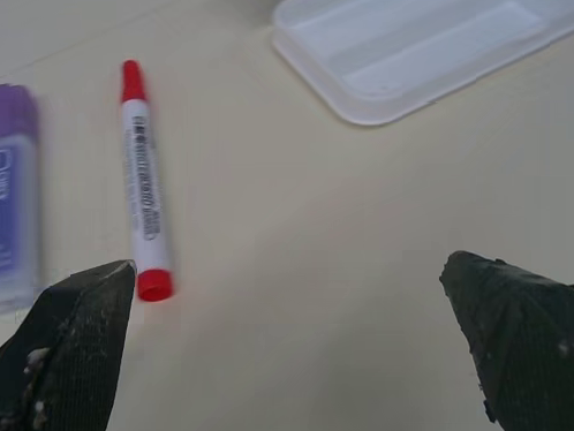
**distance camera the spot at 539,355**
~7.2 centimetres

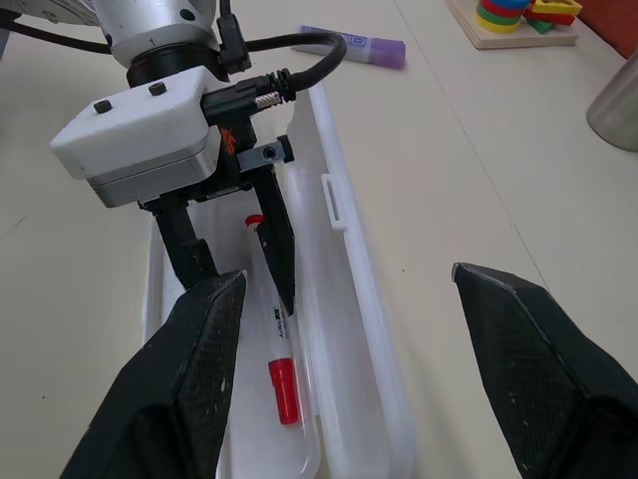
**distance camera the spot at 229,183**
~18.2 centimetres

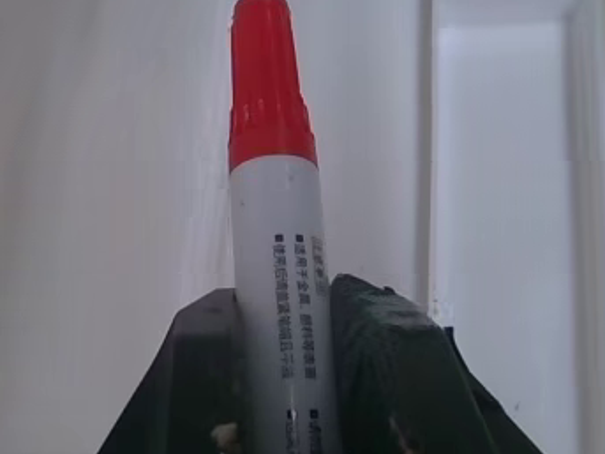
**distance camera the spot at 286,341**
~8.4 centimetres

